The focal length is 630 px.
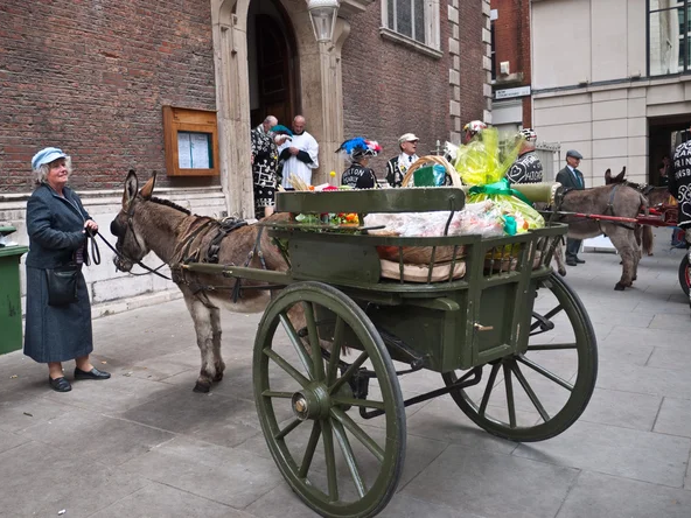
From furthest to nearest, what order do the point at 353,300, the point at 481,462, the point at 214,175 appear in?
the point at 214,175 > the point at 481,462 > the point at 353,300

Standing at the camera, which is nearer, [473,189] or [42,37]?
[473,189]

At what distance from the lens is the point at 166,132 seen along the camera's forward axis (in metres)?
8.96

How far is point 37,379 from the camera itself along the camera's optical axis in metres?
5.60

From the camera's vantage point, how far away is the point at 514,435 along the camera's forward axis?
12.8 feet

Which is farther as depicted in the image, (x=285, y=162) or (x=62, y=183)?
(x=285, y=162)

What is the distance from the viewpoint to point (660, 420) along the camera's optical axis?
426 centimetres

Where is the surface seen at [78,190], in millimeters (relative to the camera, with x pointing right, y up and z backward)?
(-3340, 855, -7920)

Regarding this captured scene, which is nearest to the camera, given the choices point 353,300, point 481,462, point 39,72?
point 353,300

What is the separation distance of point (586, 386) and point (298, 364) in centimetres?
286

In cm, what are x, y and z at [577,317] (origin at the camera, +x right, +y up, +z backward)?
(130, -33, -356)

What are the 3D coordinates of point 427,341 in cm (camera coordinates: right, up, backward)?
(38, -38, -292)

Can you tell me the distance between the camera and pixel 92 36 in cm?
804

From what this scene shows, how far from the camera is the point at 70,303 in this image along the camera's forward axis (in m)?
5.32

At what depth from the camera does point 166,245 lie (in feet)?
17.0

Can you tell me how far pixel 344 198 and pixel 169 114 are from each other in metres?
6.72

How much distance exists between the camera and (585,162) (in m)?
22.3

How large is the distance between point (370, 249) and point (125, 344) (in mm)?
4669

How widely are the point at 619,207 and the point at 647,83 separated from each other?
46.1ft

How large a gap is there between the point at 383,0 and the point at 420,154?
12.4ft

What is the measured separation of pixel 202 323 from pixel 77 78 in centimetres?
451

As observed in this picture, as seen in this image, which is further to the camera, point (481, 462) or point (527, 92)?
point (527, 92)

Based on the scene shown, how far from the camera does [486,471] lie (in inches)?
140
